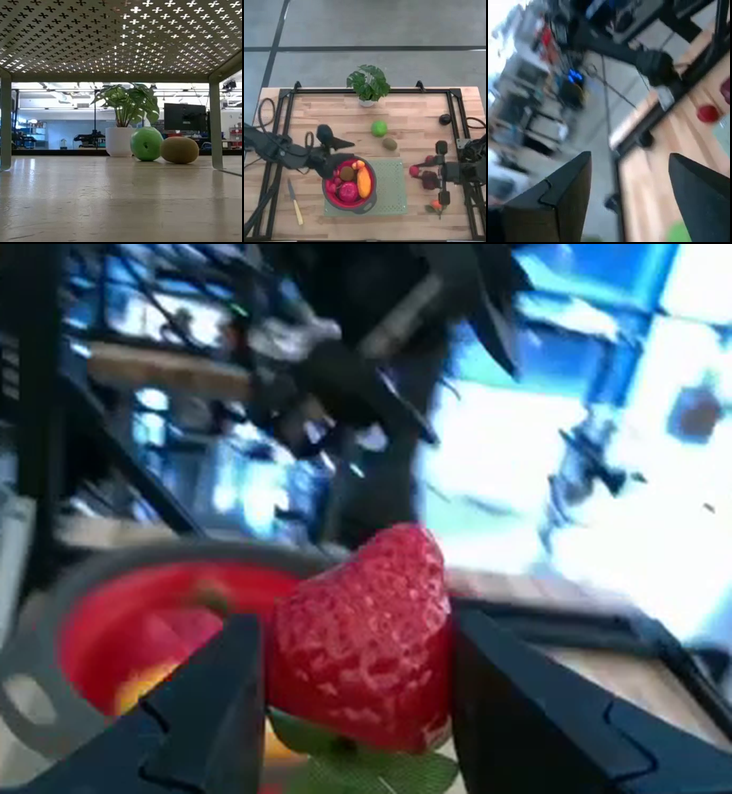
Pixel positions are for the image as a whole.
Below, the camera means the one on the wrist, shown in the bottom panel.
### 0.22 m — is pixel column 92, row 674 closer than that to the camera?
no

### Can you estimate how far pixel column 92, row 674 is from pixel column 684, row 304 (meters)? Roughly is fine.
around 4.77 m

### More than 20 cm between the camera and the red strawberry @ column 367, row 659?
no

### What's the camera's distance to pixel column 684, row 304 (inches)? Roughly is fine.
around 173 in

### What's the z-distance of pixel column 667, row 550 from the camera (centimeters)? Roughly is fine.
around 353 cm

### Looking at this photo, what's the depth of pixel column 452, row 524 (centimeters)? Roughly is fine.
around 332 cm

